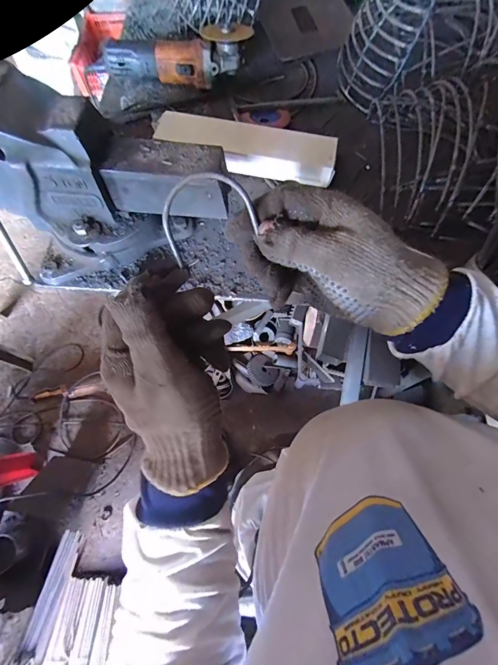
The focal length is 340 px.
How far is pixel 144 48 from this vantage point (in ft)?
2.083

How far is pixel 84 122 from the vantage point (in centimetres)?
39.3

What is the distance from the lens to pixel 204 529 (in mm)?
239

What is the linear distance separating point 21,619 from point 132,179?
3.060ft

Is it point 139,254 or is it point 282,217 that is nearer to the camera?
point 282,217

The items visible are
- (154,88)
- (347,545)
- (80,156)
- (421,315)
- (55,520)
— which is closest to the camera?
(347,545)

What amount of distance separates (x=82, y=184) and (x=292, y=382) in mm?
1075

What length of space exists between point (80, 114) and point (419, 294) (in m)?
0.412

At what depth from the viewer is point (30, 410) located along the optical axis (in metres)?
1.299

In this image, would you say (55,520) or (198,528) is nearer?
(198,528)

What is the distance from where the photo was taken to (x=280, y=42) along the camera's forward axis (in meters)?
0.707

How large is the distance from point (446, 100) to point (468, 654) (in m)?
0.590

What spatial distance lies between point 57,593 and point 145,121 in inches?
40.41

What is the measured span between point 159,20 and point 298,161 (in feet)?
1.736

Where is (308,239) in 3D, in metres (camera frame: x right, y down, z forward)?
(0.039, -0.061, 0.223)

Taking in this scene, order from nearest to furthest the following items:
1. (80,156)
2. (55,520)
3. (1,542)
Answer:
(80,156) < (1,542) < (55,520)

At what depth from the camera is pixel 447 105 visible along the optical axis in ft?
1.519

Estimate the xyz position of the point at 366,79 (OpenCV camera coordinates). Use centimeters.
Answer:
(21.2, -45.6, 60.7)

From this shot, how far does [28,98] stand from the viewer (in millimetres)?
379

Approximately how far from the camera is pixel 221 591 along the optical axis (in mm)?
256

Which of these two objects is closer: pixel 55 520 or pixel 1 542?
pixel 1 542

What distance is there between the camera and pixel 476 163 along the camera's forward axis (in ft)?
1.527

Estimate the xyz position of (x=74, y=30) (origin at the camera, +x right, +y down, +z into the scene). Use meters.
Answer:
(-0.802, -1.391, 1.552)
